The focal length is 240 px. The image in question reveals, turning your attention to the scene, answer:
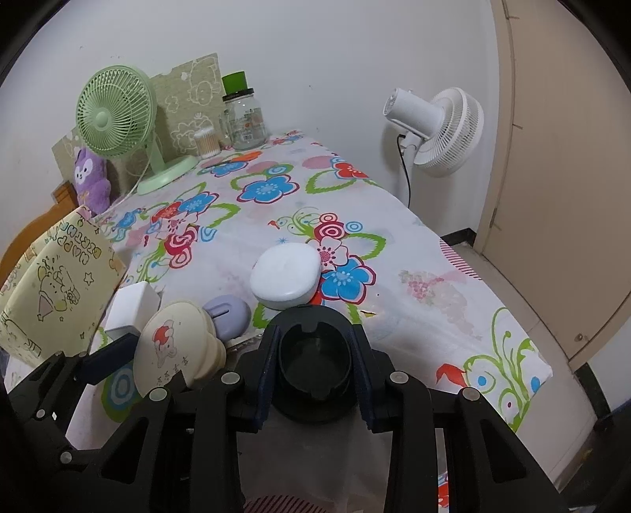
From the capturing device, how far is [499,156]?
0.742 metres

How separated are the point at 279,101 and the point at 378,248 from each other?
585 millimetres

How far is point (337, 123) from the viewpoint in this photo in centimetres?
62.4

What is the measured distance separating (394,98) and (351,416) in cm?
66.2

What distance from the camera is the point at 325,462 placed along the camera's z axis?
0.086 meters

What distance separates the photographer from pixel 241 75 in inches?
14.58

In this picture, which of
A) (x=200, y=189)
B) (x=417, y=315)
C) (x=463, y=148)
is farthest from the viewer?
(x=463, y=148)

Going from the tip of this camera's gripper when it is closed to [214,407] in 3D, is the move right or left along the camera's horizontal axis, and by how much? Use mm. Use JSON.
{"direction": "left", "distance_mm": 32}

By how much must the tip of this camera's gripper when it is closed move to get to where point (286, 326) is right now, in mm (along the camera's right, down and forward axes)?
(-16, -6, -1)

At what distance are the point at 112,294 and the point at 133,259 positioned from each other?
59 mm

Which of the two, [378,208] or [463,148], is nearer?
[378,208]

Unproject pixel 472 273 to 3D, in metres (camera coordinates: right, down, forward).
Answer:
(0.118, 0.002, 0.152)

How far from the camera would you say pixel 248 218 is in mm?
248

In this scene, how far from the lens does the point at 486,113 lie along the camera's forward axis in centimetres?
64.8

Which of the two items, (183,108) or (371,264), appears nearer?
(371,264)

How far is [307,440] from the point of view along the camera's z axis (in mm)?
95

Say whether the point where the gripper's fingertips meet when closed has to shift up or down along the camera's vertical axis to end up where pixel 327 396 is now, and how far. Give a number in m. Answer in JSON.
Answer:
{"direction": "down", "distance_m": 0.020}

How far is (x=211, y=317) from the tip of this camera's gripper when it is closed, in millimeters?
71

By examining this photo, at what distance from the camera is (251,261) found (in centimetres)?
19.6

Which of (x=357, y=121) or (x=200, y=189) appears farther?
(x=357, y=121)

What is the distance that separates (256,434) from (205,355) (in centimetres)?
4.9

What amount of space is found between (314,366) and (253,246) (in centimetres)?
13.1

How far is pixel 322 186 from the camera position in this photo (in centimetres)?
27.9

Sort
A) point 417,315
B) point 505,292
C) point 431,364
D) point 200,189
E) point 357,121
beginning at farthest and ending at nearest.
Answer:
point 505,292 → point 357,121 → point 200,189 → point 417,315 → point 431,364

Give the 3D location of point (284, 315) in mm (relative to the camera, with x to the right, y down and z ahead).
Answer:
(-17, 26, 136)

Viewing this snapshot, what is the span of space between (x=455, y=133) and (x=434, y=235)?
1.452ft

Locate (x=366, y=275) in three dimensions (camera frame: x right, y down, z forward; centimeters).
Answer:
(3.7, 0.3, 16.7)
